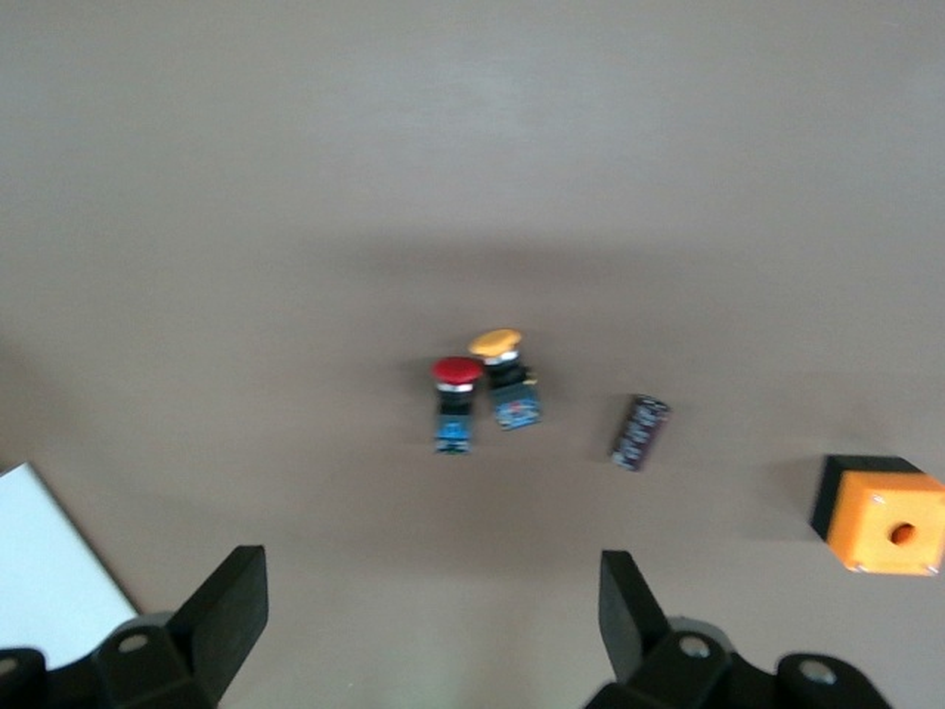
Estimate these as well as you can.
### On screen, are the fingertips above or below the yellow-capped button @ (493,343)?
Below

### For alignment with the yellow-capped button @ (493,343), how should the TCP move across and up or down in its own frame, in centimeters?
Right by 2.8cm / up by 3.6cm

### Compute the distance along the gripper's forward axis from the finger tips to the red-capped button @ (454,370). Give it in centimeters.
Roughly 30.7cm

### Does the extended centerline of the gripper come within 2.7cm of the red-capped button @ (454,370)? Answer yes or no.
Yes

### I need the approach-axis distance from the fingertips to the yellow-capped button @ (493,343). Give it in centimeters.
Roughly 30.3cm

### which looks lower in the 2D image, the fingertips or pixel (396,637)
Pixel (396,637)

